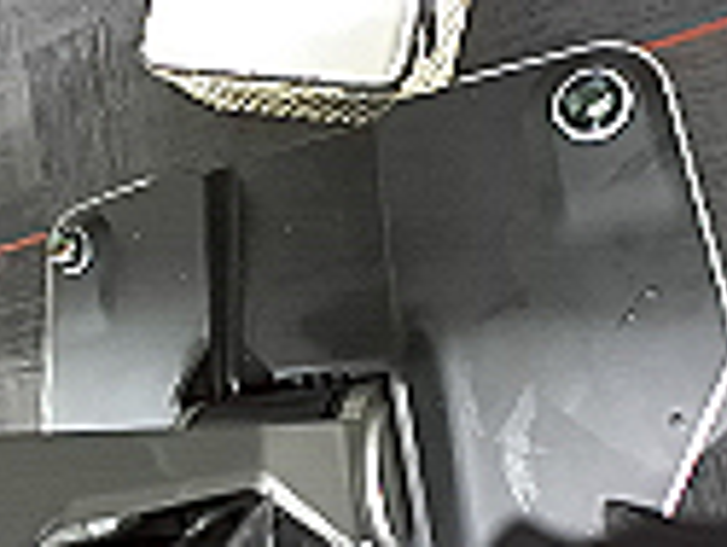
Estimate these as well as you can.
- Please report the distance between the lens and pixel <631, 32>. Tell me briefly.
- Somewhere near 63.7cm.
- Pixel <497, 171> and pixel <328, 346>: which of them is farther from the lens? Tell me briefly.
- Pixel <328, 346>, by depth.
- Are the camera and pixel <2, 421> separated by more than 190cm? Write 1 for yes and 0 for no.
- 0
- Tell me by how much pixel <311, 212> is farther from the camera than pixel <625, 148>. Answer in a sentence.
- The gap is 14.4cm.
